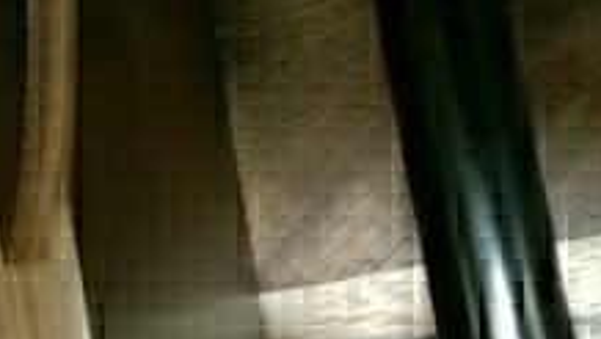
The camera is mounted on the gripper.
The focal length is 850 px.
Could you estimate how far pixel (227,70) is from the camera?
Depth: 7.9 in.

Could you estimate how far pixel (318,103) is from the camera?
Depth: 7.8 in.

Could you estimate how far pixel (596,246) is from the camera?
Depth: 7.3 in.

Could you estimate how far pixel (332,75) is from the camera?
Depth: 7.8 in.

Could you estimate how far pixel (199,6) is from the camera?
Depth: 7.5 in.

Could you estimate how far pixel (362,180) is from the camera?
Depth: 7.7 in.

